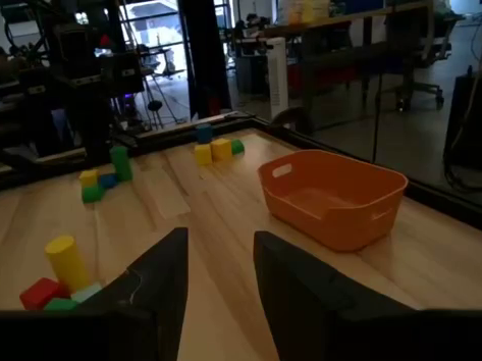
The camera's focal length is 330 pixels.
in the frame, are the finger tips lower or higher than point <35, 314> higher
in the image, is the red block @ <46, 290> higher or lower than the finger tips lower
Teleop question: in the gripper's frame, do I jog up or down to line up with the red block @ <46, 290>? down
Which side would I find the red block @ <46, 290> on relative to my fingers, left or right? left
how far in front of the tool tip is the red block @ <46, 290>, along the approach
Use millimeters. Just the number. 167
